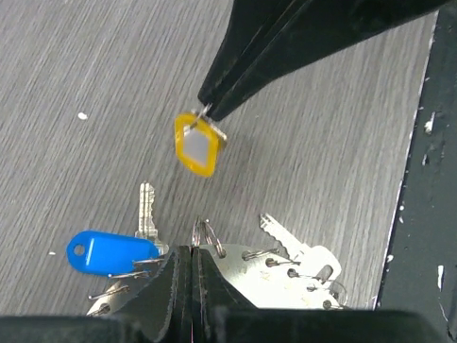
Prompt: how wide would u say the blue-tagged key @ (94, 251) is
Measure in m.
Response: Roughly 0.021 meters.

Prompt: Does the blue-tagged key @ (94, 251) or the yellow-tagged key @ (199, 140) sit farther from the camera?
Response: The blue-tagged key sits farther back.

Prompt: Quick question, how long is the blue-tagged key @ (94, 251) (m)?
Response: It comes to about 0.041 meters.

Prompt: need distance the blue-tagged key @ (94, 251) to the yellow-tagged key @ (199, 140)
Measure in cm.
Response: 7.9 centimeters or so.

